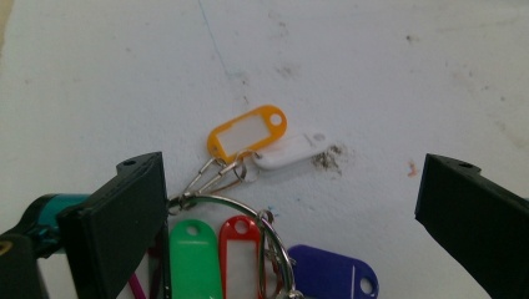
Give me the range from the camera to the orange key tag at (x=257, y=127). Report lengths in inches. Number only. 6.1
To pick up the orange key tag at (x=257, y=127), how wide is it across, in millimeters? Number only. 22
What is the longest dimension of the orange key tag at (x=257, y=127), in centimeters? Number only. 4.9
